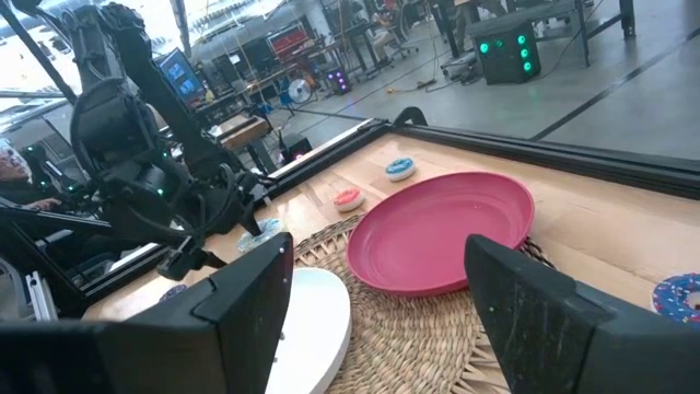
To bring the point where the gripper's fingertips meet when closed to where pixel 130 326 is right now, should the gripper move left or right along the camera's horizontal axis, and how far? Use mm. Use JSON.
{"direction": "left", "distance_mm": 36}

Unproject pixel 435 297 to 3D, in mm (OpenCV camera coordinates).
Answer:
(75, 89, 319)

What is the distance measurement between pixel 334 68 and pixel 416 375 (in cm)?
412.6

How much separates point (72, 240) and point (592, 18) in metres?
4.55

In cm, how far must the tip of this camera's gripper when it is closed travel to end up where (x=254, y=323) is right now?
4.6

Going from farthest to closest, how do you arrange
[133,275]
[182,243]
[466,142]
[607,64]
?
1. [607,64]
2. [133,275]
3. [466,142]
4. [182,243]

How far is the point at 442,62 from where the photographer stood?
3.99 m

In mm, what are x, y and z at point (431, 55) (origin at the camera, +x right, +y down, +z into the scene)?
(930, -1646, 4134)

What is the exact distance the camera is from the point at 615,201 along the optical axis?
334 mm

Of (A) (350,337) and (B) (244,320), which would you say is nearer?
(B) (244,320)

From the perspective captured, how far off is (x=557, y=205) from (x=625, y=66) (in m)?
3.15

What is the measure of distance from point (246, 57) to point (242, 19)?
37.3 cm

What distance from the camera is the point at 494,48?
10.933 ft

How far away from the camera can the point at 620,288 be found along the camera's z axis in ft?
0.85

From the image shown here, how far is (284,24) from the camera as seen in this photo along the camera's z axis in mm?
3797

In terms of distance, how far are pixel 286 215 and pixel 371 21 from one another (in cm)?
393.0

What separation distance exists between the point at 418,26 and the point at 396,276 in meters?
4.33

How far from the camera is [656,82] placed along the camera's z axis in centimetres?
231.7

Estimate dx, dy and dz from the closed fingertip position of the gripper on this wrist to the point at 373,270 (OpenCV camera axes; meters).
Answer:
(0.013, 0.058, 0.264)

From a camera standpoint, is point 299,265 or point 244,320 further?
point 299,265

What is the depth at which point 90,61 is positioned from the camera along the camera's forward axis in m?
0.43

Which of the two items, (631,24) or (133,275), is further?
(631,24)

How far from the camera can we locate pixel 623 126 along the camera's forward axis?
204.4cm

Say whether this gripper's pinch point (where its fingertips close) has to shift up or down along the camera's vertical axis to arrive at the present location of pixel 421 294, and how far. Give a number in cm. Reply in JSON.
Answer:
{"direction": "down", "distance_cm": 6.6}

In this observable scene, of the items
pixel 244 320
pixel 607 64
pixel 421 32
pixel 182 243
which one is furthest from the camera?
pixel 421 32

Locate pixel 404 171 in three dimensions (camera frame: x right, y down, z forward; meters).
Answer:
(0.085, -0.041, 0.575)

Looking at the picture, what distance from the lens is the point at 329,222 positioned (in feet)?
1.80
